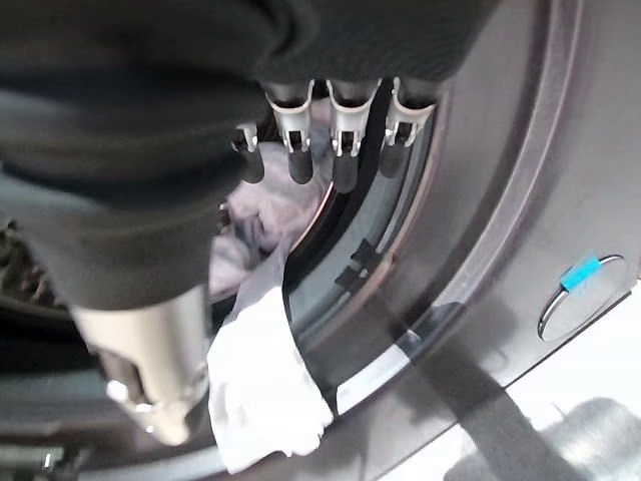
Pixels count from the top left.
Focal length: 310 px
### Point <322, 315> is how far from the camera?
10.2 in.

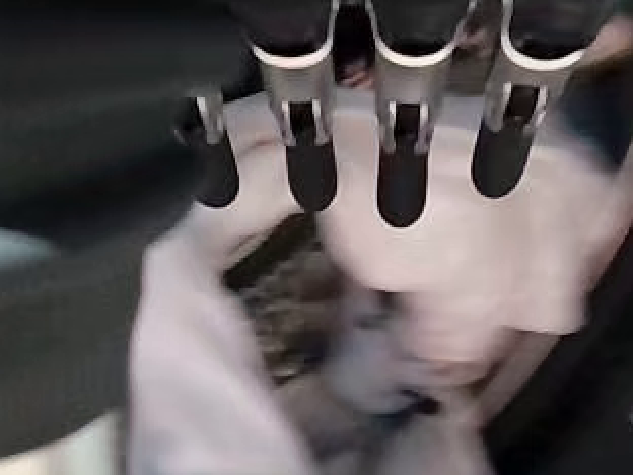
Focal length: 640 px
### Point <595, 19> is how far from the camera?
4.1 in.

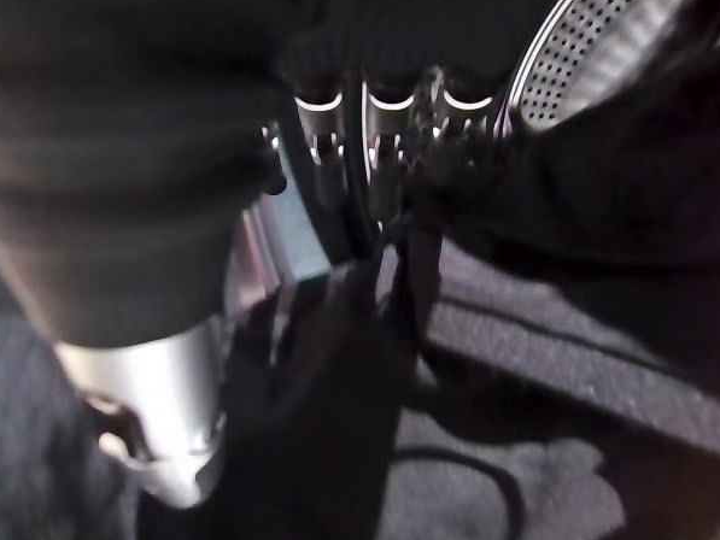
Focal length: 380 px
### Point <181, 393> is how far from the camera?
3.0 in.

